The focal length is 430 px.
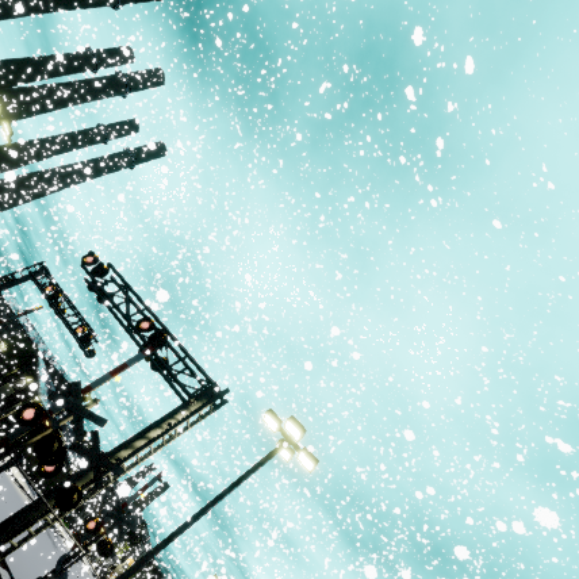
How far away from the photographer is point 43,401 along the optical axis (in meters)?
48.1

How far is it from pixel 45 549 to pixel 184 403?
30.7m

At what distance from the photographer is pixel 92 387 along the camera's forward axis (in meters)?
12.8

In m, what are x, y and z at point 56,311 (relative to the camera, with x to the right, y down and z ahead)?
(-15.51, 1.58, 27.27)

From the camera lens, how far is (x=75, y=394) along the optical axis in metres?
12.4

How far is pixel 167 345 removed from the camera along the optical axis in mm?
15485

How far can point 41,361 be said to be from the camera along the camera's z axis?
5054 cm

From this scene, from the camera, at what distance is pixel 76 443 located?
484 inches

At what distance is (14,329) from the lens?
51.7 meters

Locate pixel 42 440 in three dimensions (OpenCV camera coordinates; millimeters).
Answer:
(-6843, 4181, 11181)

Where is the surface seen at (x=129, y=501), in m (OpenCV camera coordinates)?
(-8.22, 10.76, 20.73)

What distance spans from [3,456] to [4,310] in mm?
51528

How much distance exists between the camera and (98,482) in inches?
461

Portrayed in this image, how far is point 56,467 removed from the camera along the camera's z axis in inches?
454
